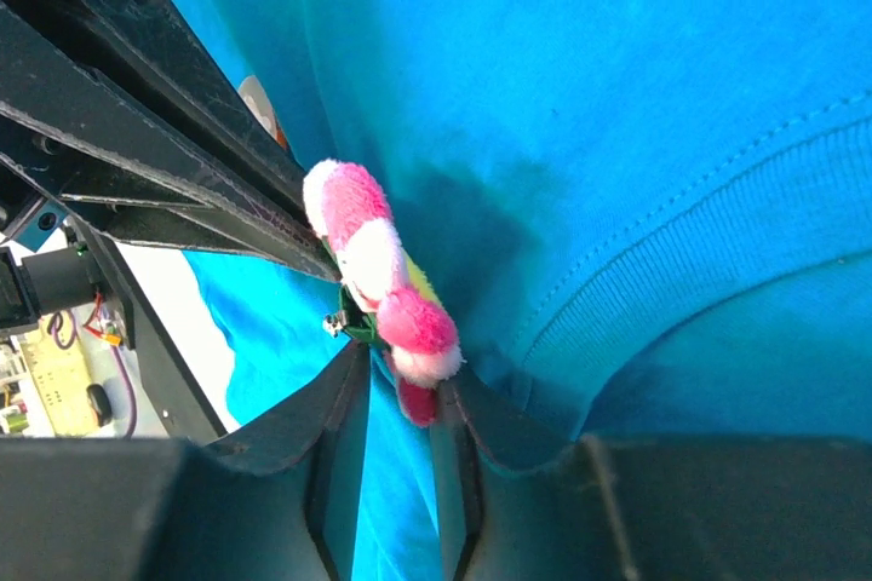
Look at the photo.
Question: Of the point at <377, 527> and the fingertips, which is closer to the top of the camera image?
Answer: the fingertips

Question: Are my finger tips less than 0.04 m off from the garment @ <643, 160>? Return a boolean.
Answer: false

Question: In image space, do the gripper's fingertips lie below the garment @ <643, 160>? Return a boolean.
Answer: true

